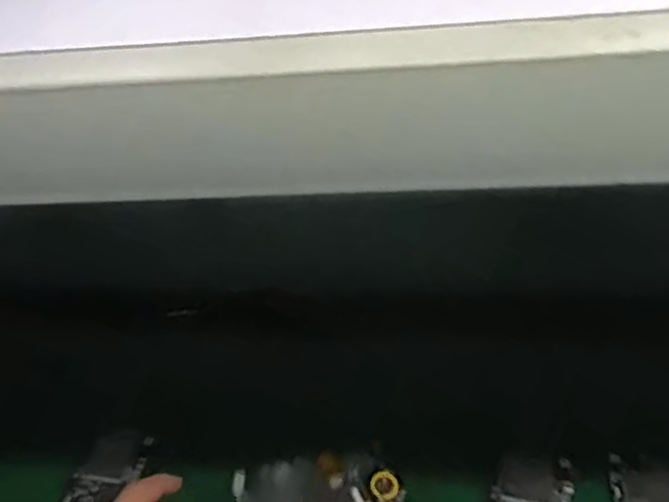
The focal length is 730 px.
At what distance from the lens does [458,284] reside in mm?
704

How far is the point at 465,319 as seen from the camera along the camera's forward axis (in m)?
0.695

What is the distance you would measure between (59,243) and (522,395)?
1.838 ft

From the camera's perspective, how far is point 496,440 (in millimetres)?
656

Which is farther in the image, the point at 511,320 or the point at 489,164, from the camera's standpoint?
the point at 511,320

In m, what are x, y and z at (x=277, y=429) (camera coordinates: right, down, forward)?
(-0.053, 0.164, 0.682)

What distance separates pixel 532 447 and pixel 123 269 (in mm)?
522

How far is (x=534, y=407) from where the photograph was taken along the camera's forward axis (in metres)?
0.658

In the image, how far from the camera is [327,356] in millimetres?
702

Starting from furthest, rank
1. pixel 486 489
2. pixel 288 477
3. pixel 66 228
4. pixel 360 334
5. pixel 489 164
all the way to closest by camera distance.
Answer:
1. pixel 66 228
2. pixel 360 334
3. pixel 486 489
4. pixel 288 477
5. pixel 489 164

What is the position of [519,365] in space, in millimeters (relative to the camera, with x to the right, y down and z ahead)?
(162, 101, 675)

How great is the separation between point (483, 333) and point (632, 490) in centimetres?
16.7

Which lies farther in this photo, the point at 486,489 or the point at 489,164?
the point at 486,489

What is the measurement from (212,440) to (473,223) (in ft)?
1.037

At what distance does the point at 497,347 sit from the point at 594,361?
0.079 metres

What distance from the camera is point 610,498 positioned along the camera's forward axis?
0.616 metres

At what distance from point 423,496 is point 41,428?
1.511 feet

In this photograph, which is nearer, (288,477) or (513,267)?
(288,477)

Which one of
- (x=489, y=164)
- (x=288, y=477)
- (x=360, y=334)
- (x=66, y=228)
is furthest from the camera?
(x=66, y=228)

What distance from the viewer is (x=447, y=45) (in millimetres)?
244

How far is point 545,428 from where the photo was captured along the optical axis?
0.650m

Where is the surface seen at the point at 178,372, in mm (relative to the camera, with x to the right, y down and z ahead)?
(-148, 115, 689)

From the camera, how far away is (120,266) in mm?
905
